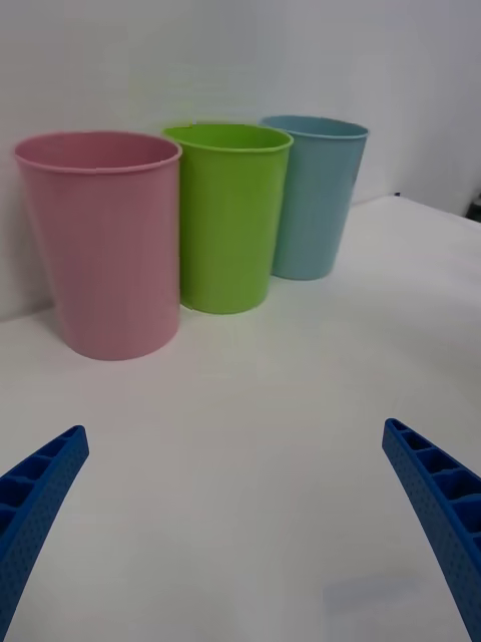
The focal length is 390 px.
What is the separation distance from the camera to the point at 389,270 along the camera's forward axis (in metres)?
0.708

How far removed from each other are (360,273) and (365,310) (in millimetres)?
120

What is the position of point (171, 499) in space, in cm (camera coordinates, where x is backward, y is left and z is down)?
(-33.3, 5.7, 14.9)

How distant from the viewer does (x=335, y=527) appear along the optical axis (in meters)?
0.320

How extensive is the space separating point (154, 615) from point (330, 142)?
545mm

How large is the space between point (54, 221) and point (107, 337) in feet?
0.463

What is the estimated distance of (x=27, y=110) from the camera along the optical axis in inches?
16.51

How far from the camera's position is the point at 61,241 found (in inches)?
15.02

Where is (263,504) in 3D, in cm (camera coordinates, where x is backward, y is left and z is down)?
(-33.2, -2.0, 15.3)

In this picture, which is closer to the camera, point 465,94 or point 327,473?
point 327,473

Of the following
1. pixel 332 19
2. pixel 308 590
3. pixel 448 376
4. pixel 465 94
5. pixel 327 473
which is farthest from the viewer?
pixel 465 94

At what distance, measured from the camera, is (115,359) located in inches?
18.55

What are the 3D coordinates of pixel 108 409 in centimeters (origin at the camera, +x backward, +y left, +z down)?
(-41.2, 13.7, 9.1)

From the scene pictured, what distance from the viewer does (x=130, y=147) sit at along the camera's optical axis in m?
0.462

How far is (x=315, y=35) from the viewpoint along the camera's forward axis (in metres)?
0.615

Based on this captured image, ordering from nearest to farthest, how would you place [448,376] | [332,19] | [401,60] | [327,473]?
[327,473]
[448,376]
[332,19]
[401,60]

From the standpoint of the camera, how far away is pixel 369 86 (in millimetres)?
765

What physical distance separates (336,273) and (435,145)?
681 millimetres

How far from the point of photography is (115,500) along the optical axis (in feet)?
1.086

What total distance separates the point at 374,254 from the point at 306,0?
421 millimetres

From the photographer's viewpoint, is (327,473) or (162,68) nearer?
(327,473)

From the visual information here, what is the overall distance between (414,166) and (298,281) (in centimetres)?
65.9

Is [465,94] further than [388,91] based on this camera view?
Yes
